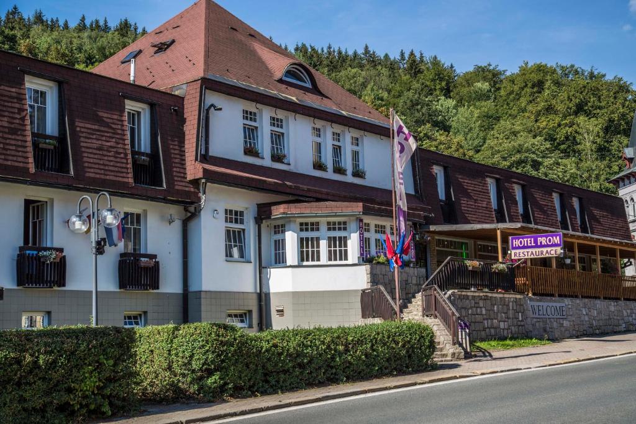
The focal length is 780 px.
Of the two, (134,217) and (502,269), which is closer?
(134,217)

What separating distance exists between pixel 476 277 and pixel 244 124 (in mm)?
9588

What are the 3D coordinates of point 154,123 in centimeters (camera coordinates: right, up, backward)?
(-474, 256, -2248)

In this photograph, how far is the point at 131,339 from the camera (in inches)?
523

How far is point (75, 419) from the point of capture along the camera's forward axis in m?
12.4

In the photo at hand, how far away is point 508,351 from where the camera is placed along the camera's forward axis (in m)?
24.0

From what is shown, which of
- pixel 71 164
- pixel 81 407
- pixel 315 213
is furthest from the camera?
pixel 315 213

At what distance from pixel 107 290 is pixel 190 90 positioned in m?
6.74

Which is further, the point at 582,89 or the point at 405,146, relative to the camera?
the point at 582,89

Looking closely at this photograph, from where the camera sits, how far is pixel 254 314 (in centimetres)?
2433

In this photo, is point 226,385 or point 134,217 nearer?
point 226,385

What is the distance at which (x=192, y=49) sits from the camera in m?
26.1

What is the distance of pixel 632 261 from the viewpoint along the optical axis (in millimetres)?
55625

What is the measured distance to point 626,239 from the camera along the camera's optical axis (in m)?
43.0

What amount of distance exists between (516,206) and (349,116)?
11496 mm

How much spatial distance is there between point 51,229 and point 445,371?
1047cm

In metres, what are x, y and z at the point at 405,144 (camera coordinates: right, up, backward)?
(2.49, 1.93, -22.11)

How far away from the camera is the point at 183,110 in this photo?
23438mm

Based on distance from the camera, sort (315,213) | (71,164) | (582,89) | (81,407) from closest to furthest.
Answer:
1. (81,407)
2. (71,164)
3. (315,213)
4. (582,89)

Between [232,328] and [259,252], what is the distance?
9622 millimetres

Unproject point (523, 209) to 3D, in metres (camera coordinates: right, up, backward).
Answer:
(9.70, 0.12, -36.53)

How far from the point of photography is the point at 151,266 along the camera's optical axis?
21406mm

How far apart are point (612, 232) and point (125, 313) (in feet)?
97.6
